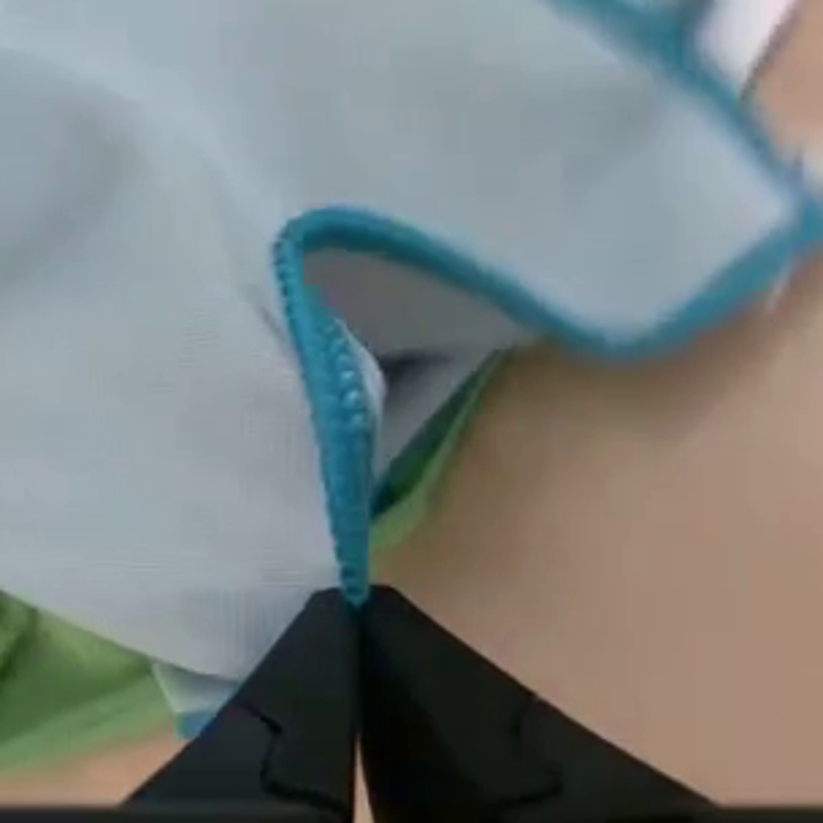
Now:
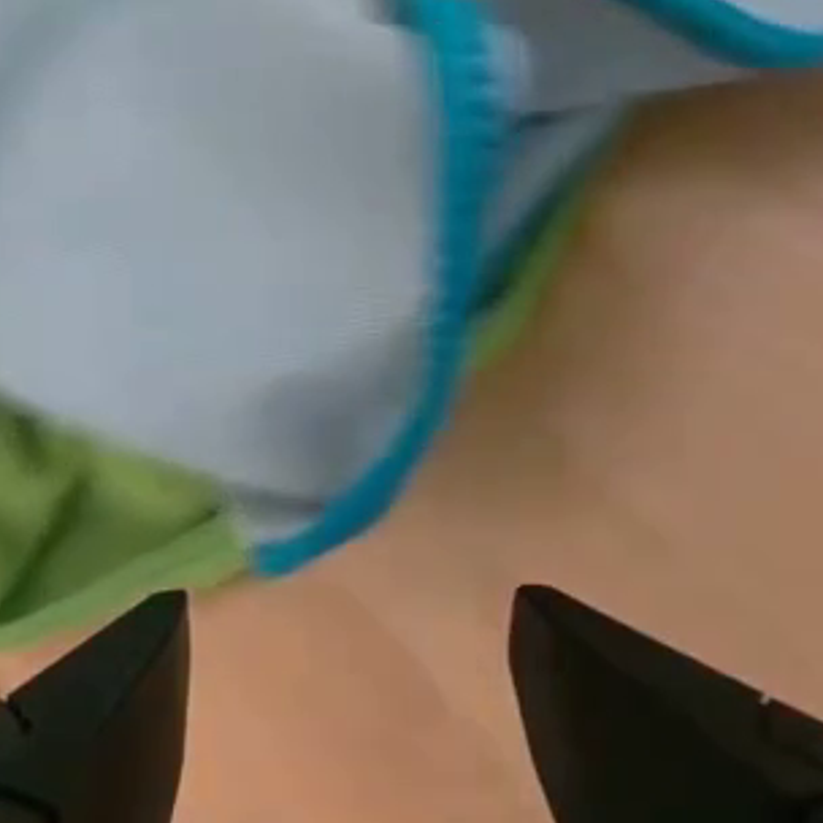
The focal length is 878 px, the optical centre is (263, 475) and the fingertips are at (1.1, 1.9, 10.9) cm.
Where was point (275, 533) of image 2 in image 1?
[195, 704]
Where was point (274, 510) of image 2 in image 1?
[197, 682]
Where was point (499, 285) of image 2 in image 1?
[400, 488]
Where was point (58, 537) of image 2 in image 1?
[5, 681]
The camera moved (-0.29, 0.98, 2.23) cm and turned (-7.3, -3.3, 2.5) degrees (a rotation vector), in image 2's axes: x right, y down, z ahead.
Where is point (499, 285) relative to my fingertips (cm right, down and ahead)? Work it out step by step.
In image 1: (400, 488)
Lens distortion: small
With the camera's turn undone = (400, 488) rotated by (7.3, 3.3, -2.5) degrees = (451, 368)
Disparity in y = 368 - 285 = 83 px
Pixels from centre = 368 - 475 = -107 px
Depth = (focal length · move down - pixels from centre · move ahead) / disparity = (878 · 0.98 - (-107) · 2.23) / 83 = (860.44 - (-238.61)) / 83 = 1099.05 / 83 = 13.2 cm
Right of the camera = (x - centre x) · depth / focal length = (499 - 263) · 13.2 / 878 = 3.5 cm
Down from the camera = (y - centre y) · depth / focal length = (285 - 475) · 13.2 / 878 = -2.9 cm
Offset = (right, down, depth) - fingertips = (3.5, -2.9, 13.2) - (1.1, 1.9, 10.9) = (2.4, -4.8, 2.3) cm
Is that point where the fingertips would close? no
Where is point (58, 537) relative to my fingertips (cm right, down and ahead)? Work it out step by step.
In image 1: (5, 681)
Lens distortion: small
With the camera's turn undone = (5, 681) rotated by (7.3, 3.3, -2.5) degrees = (71, 573)
Disparity in y = 573 - 537 = 36 px
Pixels from centre = 573 - 475 = 98 px
Depth = (focal length · move down - pixels from centre · move ahead) / disparity = (878 · 0.98 - 98 · 2.23) / 36 = (860.44 - 218.54) / 36 = 641.9 / 36 = 17.8 cm
Right of the camera = (x - centre x) · depth / focal length = (58 - 263) · 17.8 / 878 = -4.2 cm
Down from the camera = (y - centre y) · depth / focal length = (537 - 475) · 17.8 / 878 = 1.3 cm
Offset = (right, down, depth) - fingertips = (-4.2, 1.3, 17.8) - (1.1, 1.9, 10.9) = (-5.3, -0.6, 6.9) cm
Is that point where the fingertips would close? no
